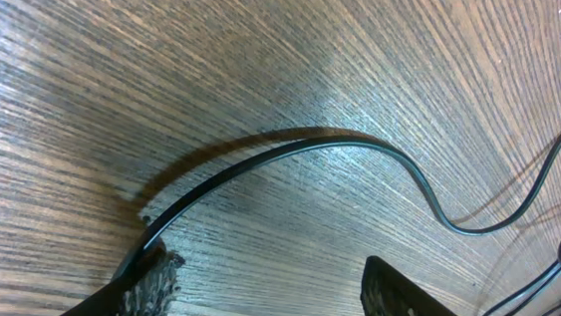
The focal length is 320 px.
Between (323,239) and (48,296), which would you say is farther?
(323,239)

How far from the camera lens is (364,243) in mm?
144

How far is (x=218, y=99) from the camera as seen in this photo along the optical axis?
0.265ft

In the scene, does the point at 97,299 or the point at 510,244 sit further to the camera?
the point at 510,244

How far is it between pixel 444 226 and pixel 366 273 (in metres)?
0.101

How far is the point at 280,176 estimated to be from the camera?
102 mm

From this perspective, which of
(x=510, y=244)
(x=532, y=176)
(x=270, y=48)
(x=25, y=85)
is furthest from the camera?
(x=510, y=244)

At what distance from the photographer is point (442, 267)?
199 millimetres

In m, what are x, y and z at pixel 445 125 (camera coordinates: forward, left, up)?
(0.132, -0.067, 0.013)

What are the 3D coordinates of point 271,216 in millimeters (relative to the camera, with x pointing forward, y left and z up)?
(109, 3, -20)

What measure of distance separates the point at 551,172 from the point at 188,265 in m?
0.231

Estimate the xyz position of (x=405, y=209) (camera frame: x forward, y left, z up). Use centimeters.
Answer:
(14.7, -5.6, -2.3)

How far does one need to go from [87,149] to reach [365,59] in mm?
78

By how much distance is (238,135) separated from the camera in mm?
88

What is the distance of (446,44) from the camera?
11.0 cm

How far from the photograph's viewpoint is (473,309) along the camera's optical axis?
0.271 metres

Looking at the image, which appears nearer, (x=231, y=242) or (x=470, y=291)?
(x=231, y=242)

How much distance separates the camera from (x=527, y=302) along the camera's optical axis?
34.7cm

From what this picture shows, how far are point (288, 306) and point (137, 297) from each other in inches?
3.24

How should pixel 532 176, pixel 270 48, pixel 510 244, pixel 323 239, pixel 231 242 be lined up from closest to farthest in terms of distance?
pixel 270 48 < pixel 231 242 < pixel 323 239 < pixel 532 176 < pixel 510 244

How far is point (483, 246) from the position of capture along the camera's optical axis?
0.705ft

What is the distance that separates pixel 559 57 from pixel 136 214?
18.7cm
